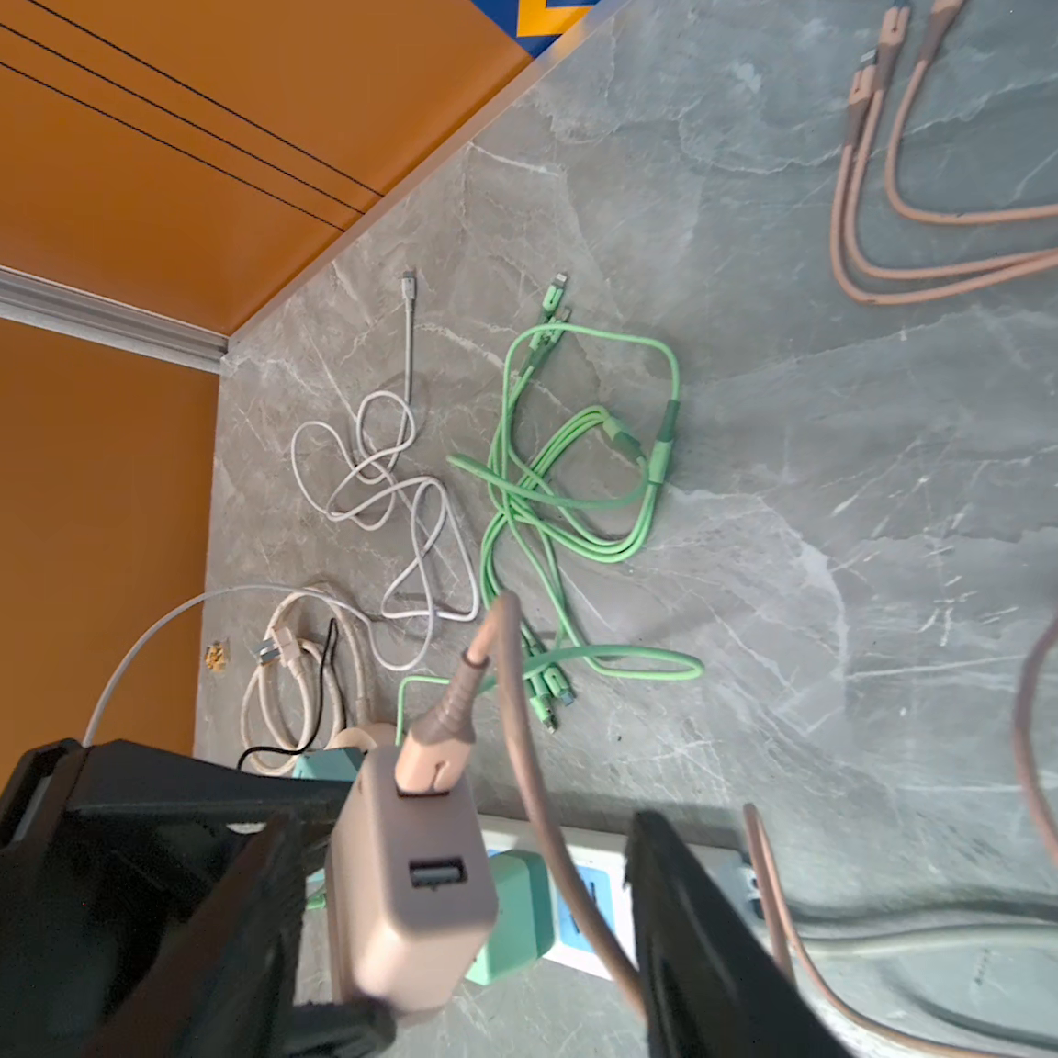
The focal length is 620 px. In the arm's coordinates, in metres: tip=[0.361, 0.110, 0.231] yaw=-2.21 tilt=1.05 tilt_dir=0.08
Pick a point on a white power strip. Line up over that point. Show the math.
White power strip: pixel (598, 849)
Going straight down, the gripper lands at: (886, 723)
Gap right in the image: about -0.121 m
Gap up in the image: about -0.060 m
Image right, in the arm's axes = (cos(yaw), sin(yaw)) = (cos(-2.21), sin(-2.21)) = (-0.597, -0.803)
Image up, in the arm's axes = (-sin(yaw), cos(yaw)) = (0.803, -0.597)
Move = gap right * image right + gap up * image up = -0.121 * (-0.597, -0.803) + (-0.060) * (0.803, -0.597) = (0.024, 0.133) m
Target = tip + move = (0.361, 0.110) + (0.024, 0.133) = (0.385, 0.243) m
Distance to move = sqrt(0.024^2 + 0.133^2) = 0.135 m
Already lined up (within 0.02 m)? 0.135 >= 0.02, so no
